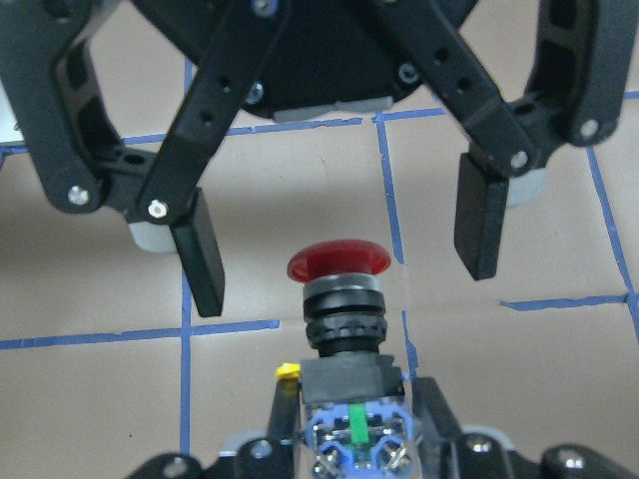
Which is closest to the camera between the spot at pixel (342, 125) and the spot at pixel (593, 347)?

the spot at pixel (593, 347)

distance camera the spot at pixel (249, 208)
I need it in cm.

54.5cm

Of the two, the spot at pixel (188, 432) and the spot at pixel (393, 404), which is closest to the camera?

the spot at pixel (393, 404)

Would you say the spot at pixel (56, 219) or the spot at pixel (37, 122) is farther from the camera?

the spot at pixel (56, 219)

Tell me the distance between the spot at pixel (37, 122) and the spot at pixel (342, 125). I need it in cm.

48.5cm

